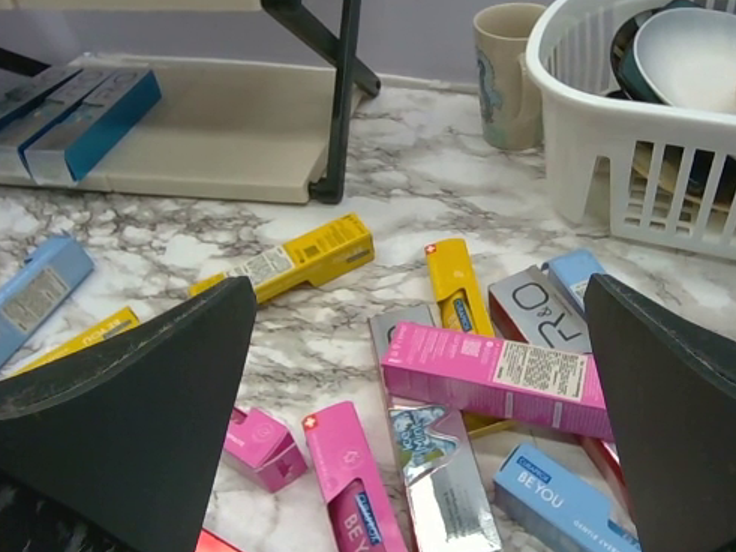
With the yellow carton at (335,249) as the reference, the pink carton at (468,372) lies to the right in the picture.
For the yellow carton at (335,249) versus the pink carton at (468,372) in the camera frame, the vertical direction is up.
